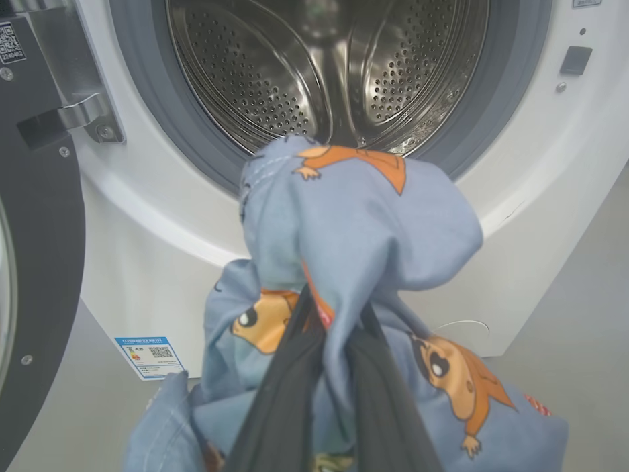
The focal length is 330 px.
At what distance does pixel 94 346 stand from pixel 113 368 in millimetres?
68

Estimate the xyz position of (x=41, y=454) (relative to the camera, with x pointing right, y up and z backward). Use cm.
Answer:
(-37.8, -30.3, -47.0)

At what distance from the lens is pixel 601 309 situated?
56.9cm

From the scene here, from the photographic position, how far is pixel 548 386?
0.475 metres

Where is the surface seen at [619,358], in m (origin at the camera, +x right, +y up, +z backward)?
(0.497, -0.202, -0.493)

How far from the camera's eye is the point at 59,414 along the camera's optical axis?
51.3 centimetres

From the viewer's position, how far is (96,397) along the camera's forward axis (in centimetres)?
53.0

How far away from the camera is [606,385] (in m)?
0.465

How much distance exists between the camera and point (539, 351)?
0.519 m

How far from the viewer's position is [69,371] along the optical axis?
0.569 meters

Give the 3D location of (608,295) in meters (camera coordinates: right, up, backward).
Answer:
(0.569, -0.117, -0.590)

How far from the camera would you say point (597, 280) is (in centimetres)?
62.4

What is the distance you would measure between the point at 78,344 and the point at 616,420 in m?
0.865

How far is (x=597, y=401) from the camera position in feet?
1.476
